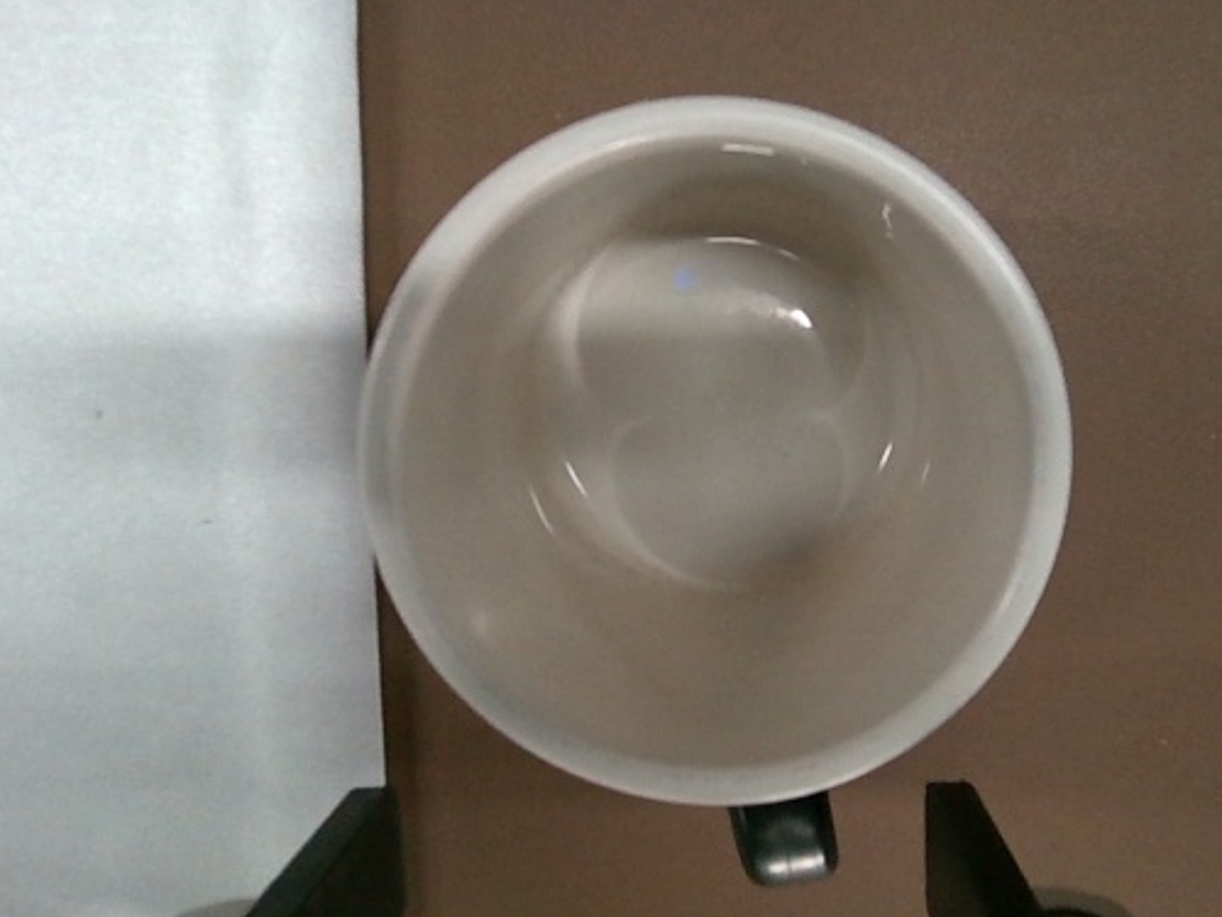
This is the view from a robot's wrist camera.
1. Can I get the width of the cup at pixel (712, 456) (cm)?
9.3 centimeters
